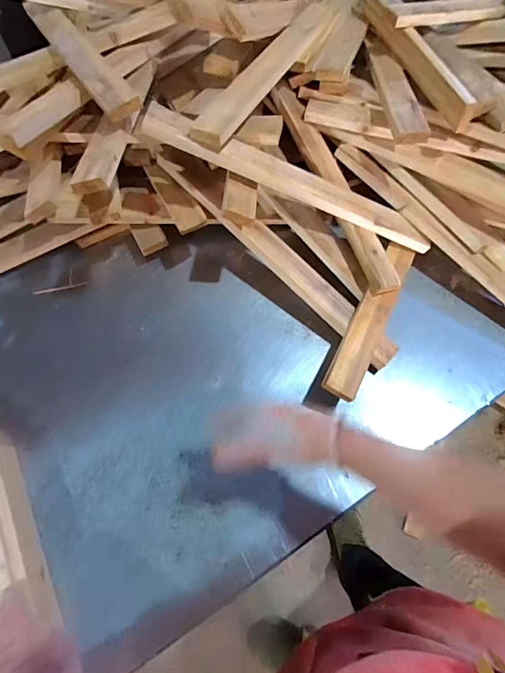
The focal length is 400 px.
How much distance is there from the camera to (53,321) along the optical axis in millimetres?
718

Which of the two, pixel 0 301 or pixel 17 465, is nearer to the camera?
pixel 17 465

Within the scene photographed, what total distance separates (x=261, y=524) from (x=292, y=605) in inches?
30.63

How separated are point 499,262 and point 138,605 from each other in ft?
2.626

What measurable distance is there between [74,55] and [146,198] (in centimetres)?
24.5

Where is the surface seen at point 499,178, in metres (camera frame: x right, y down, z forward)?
(0.420, -0.268, 0.684)

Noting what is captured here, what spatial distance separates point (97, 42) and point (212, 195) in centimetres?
35.1

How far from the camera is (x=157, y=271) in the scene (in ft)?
2.522

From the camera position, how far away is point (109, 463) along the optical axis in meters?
0.621

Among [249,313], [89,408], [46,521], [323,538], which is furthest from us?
[323,538]

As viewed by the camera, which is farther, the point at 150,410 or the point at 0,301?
the point at 0,301

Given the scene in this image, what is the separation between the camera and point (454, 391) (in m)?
0.667

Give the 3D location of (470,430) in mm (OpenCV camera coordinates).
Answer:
(753, 324, 1392)

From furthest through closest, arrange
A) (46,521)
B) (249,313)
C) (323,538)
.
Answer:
(323,538), (249,313), (46,521)

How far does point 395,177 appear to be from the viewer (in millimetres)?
757

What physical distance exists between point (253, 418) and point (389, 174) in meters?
0.508

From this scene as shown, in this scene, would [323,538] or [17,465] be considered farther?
[323,538]

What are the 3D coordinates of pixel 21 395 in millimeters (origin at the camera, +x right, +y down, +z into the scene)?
(-384, 98, 668)

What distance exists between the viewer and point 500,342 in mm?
694

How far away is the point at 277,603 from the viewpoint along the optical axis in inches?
45.68

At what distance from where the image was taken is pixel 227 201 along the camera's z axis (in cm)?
60.5

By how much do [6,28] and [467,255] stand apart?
1409mm

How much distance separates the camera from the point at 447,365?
688mm
